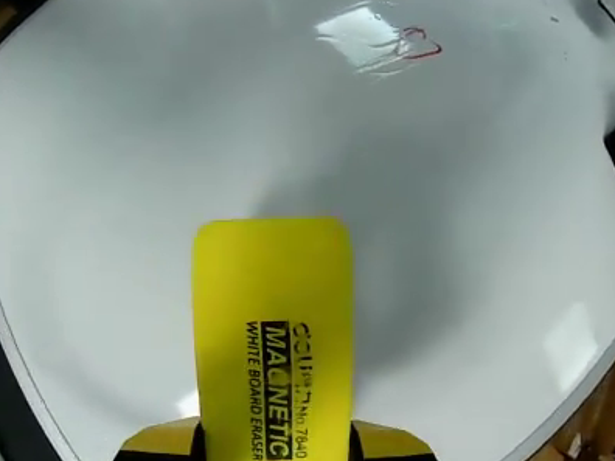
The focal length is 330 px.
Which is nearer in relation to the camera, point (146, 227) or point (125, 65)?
point (146, 227)

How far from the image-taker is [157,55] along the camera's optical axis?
0.188m

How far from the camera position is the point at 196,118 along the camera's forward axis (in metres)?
0.177

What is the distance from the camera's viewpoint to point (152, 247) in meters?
0.163

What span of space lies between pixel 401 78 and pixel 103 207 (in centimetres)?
19.6

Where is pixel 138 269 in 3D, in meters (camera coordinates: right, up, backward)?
(-0.091, -0.019, -0.161)

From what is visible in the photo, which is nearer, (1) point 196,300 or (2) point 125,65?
(1) point 196,300

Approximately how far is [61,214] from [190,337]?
4.70 inches

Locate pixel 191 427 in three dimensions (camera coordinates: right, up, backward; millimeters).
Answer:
(-33, -56, -77)

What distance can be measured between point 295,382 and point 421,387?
102mm

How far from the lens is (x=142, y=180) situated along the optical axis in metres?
0.170

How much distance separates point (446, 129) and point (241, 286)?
15.5cm

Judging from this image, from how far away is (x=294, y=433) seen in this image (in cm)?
7.9

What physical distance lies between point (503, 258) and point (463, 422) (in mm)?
96

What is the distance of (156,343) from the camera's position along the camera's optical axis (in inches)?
6.04

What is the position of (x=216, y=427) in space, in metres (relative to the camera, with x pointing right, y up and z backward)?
(-0.025, -0.055, -0.077)

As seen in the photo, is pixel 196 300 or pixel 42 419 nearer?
pixel 196 300

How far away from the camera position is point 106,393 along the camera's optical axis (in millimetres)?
147

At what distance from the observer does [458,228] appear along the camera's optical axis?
0.166m

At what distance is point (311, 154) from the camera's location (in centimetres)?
17.3

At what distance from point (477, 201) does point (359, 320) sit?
96 millimetres
